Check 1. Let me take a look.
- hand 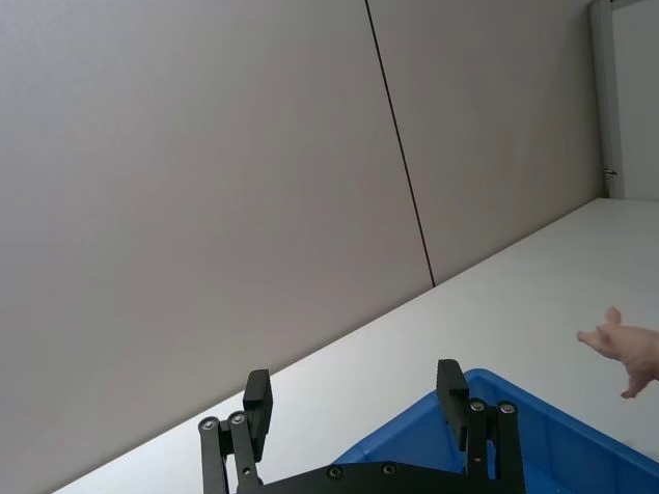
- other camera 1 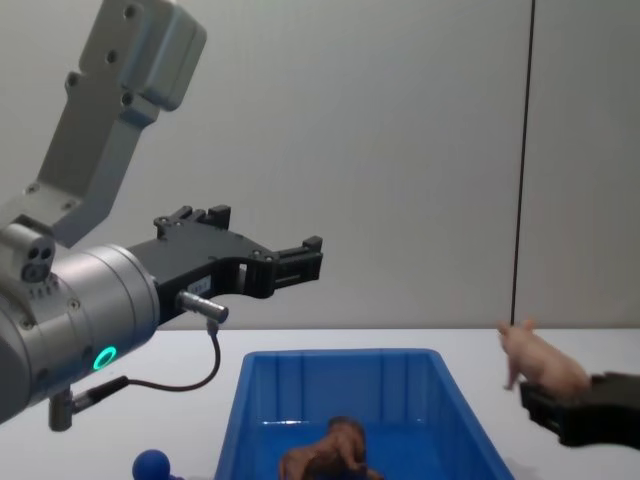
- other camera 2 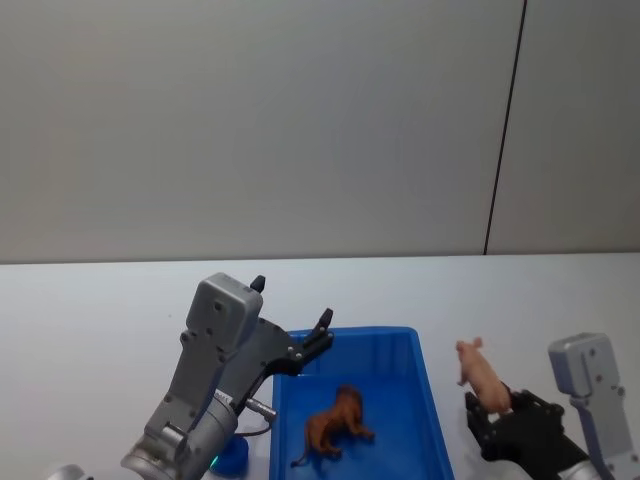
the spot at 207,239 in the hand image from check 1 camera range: 47 cm
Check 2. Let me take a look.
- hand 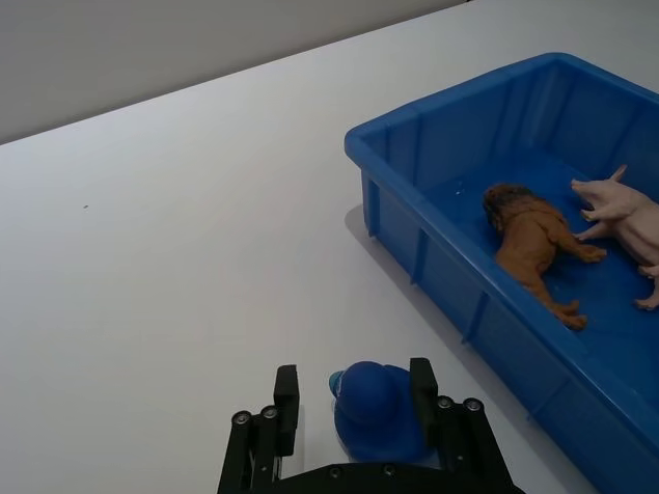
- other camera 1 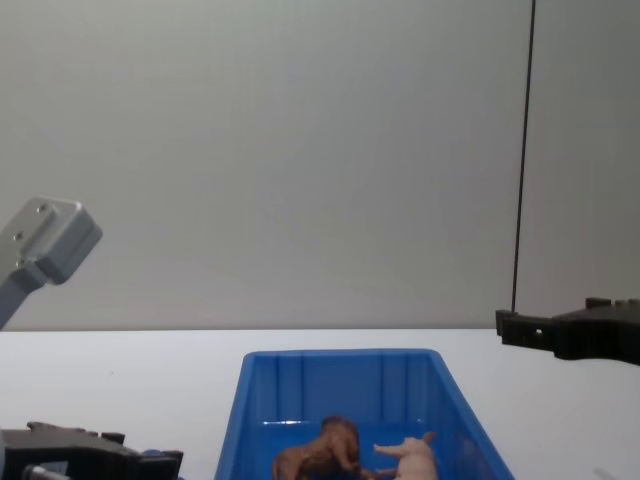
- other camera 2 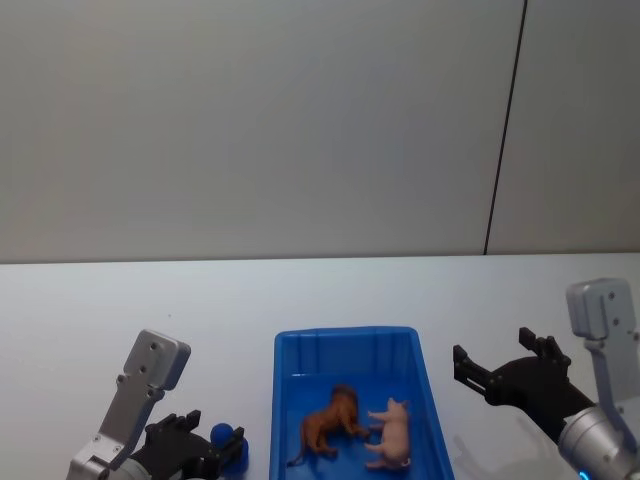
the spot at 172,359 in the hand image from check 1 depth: 46 cm
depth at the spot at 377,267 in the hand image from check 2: 26 cm
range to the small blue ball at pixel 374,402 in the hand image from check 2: 15 cm
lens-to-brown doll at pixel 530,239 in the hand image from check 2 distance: 22 cm
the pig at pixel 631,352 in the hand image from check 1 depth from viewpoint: 24 cm
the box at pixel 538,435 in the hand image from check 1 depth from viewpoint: 29 cm
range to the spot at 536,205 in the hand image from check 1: 70 cm
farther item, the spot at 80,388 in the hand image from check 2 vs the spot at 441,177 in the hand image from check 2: the spot at 441,177 in the hand image from check 2
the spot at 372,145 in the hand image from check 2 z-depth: 23 cm
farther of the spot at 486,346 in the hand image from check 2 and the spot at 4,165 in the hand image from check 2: the spot at 4,165 in the hand image from check 2
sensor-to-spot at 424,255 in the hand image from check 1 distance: 61 cm
